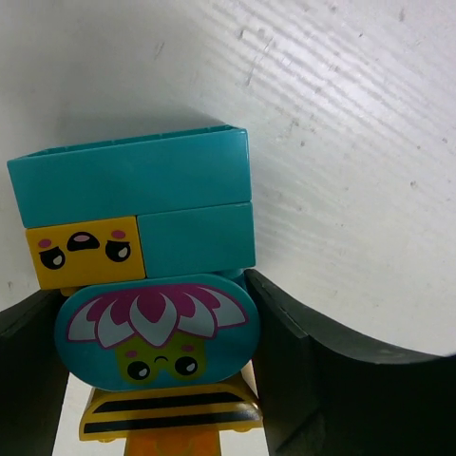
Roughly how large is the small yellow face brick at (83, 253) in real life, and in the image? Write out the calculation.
Actual span ≈ 3.2 cm
Edge pixels: (32, 260), (139, 247)
Span in pixels = sqrt((139 - 32)^2 + (260 - 247)^2) = 108 px
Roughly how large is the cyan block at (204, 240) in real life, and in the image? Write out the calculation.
Actual span ≈ 3.1 cm
Edge pixels: (142, 248), (253, 234)
Span in pixels = sqrt((253 - 142)^2 + (248 - 234)^2) = 112 px
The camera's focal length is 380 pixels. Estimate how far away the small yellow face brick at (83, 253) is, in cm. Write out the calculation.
Depth = focal length * actual span / span in pixels = 380 * 3.2 / 108 = 11.3 cm
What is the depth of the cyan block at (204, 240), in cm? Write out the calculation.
Depth = focal length * actual span / span in pixels = 380 * 3.1 / 112 = 10.5 cm
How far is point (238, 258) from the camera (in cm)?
10.7
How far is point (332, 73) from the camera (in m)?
0.121
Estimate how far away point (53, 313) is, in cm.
11.4
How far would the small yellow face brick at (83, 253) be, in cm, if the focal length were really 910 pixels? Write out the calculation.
Depth = focal length * actual span / span in pixels = 910 * 3.2 / 108 = 27.0 cm
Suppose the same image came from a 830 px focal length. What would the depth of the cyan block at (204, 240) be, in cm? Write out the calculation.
Depth = focal length * actual span / span in pixels = 830 * 3.1 / 112 = 23.0 cm
